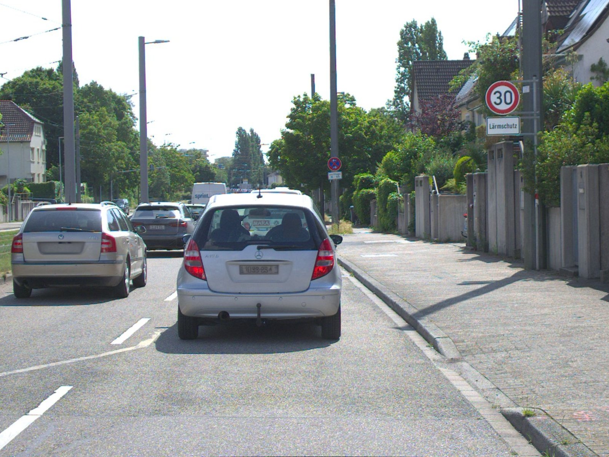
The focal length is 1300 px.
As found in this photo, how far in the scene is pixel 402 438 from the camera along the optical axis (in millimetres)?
8453

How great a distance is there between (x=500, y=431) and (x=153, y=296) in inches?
469

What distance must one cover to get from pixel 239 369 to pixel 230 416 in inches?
98.3

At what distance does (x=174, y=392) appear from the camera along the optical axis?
10304 millimetres

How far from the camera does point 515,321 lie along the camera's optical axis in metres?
14.9

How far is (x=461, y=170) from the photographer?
51275mm

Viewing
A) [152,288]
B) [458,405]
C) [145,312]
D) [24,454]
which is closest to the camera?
[24,454]

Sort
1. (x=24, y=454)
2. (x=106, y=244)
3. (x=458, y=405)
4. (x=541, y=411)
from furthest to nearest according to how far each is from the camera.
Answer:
(x=106, y=244) > (x=458, y=405) > (x=541, y=411) > (x=24, y=454)

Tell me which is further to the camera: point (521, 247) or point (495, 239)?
point (495, 239)

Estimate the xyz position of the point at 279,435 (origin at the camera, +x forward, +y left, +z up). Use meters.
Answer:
(8.41, 0.16, -1.33)

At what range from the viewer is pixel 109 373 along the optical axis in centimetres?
1139

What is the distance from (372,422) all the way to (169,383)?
92.8 inches

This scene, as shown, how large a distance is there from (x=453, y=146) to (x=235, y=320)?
1952 inches

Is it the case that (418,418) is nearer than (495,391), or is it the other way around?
(418,418)

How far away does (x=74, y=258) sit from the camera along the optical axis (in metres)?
18.8

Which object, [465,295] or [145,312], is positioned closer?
[145,312]

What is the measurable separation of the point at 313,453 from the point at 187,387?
9.41 feet

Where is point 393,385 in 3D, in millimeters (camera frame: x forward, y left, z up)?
(10738, -733, -1286)

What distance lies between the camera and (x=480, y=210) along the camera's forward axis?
3427 cm

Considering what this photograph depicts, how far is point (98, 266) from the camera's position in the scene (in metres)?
18.8

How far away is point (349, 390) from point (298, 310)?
2.67 m

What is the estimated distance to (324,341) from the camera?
13824 millimetres

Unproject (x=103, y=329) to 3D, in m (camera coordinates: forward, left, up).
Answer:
(14.99, 2.31, -1.16)
